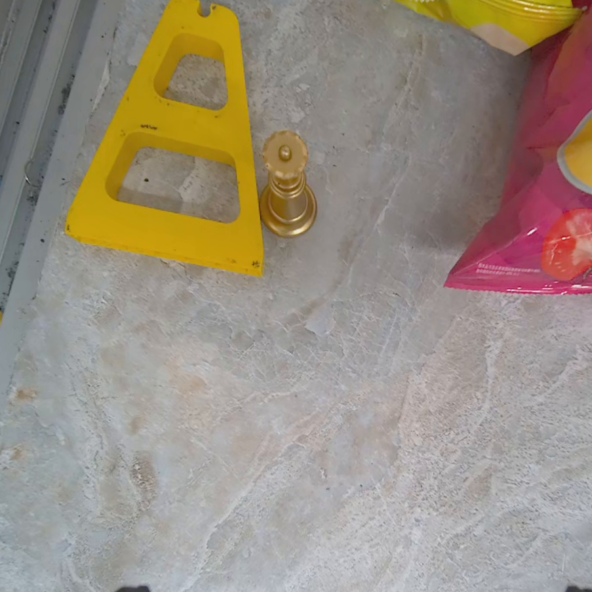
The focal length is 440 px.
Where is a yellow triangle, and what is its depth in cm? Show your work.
Pixel: (155, 123)
Opposite edges: (162, 258), (209, 11)
Apparent size = √((209 − 162)² + (258 − 11)²) = 251 px
Real size ≈ 12.4 cm
Depth = focal length × real size / apparent size = 440 × 12.4 / 251 = 21.7 cm
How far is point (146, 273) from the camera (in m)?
0.235
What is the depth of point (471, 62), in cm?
26.5
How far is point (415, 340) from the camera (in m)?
0.254
